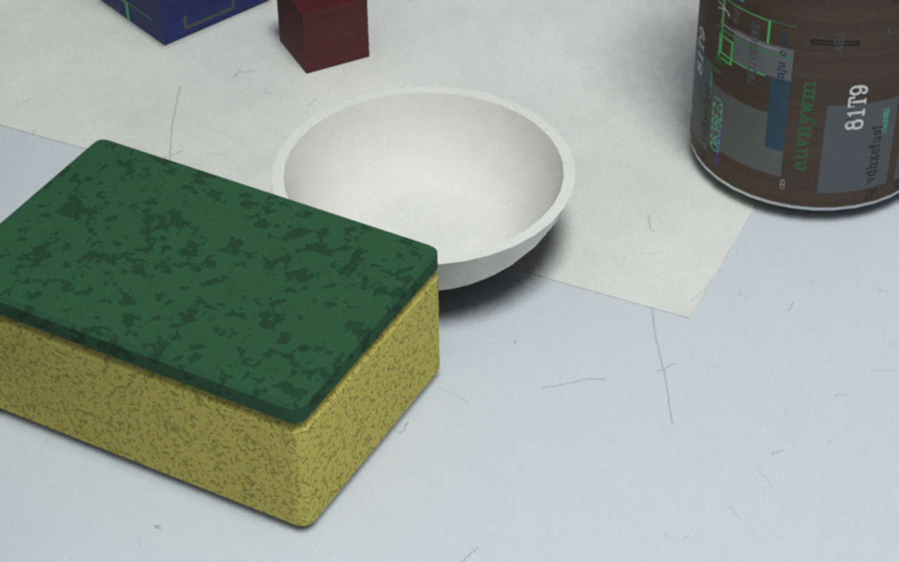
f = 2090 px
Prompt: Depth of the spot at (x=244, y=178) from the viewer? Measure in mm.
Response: 580 millimetres.

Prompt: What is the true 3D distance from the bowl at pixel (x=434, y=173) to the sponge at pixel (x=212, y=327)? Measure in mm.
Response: 118 millimetres.

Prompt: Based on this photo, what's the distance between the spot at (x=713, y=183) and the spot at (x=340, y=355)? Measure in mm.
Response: 155 millimetres.

